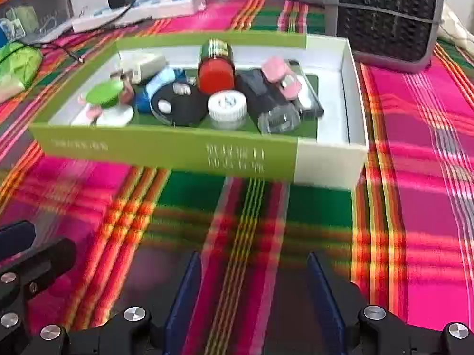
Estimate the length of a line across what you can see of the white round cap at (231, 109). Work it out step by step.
Physical size ≈ 2.6 cm
Edges: (208, 111), (246, 108)
Size in pixels = √((246 − 208)² + (111 − 108)²) = 38 px
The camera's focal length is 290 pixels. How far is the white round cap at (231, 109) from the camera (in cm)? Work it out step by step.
Depth = focal length × physical size / size in pixels = 290 × 2.6 / 38 = 19.8 cm
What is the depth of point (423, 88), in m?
0.24
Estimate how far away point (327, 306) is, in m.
0.08
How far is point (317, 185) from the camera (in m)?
0.17
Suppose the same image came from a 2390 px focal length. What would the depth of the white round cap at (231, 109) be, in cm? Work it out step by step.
Depth = focal length × physical size / size in pixels = 2390 × 2.6 / 38 = 163.5 cm
